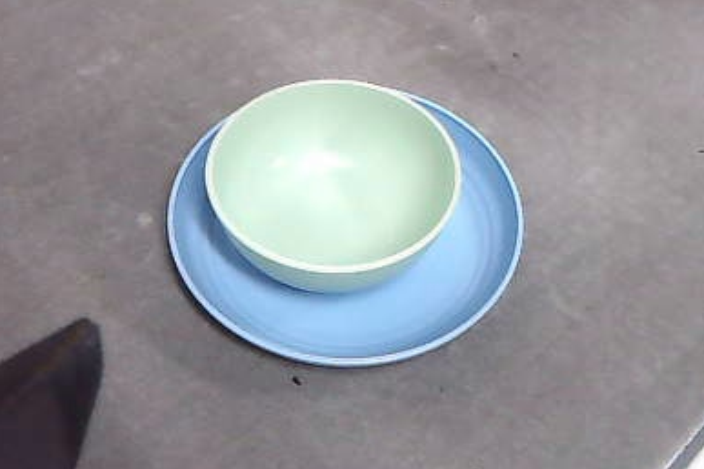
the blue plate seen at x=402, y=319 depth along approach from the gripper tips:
0.28m
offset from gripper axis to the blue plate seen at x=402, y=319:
left by 0.01m; down by 0.18m
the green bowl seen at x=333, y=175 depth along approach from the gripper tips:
0.37m
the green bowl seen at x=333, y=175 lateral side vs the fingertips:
left
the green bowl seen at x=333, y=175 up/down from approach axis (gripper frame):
down by 0.13m
